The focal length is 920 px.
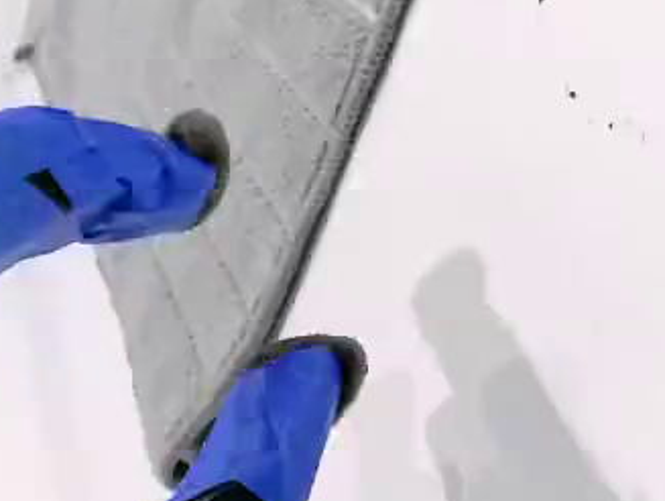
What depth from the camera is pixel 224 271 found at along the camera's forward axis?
0.217 metres

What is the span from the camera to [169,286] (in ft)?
0.810

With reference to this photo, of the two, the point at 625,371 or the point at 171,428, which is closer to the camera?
the point at 625,371

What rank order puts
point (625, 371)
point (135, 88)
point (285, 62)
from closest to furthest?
point (625, 371)
point (285, 62)
point (135, 88)

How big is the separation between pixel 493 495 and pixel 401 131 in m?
0.066

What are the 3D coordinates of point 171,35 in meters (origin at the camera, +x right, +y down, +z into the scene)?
(-0.047, -0.063, 0.277)

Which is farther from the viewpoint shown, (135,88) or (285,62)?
(135,88)

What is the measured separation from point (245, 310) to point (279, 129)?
0.134 feet

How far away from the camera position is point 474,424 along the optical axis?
14.0 cm

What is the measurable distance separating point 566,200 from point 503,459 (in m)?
0.039

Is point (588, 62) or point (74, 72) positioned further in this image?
point (74, 72)

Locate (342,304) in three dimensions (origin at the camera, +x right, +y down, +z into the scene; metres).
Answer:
(0.002, 0.010, 0.175)

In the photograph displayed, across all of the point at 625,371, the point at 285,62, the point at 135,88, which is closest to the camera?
the point at 625,371

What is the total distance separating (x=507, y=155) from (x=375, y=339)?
4.3 centimetres

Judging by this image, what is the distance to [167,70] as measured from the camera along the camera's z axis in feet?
0.899

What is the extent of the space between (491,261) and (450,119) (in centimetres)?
2.7

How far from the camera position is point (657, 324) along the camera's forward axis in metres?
0.114

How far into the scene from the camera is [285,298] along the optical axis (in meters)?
0.195

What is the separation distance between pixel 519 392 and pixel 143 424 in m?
0.143

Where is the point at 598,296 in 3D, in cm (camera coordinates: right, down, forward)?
(3.6, 0.6, 12.2)

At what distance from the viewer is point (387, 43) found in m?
0.173

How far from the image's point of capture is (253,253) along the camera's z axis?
0.673 ft

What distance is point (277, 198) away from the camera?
0.200 m
